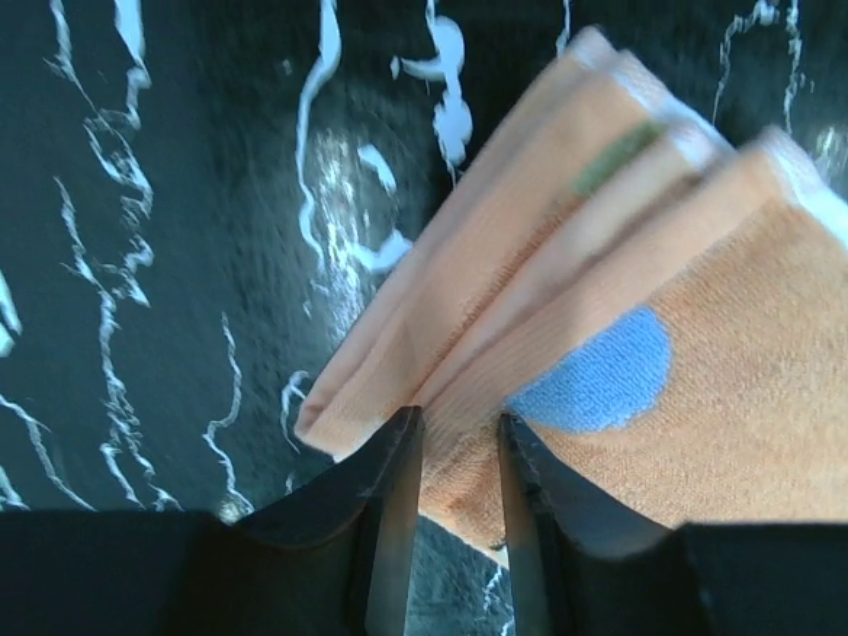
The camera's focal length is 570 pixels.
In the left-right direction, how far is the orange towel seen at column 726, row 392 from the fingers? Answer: right by 0.068 m
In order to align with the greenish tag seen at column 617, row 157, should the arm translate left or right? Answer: right
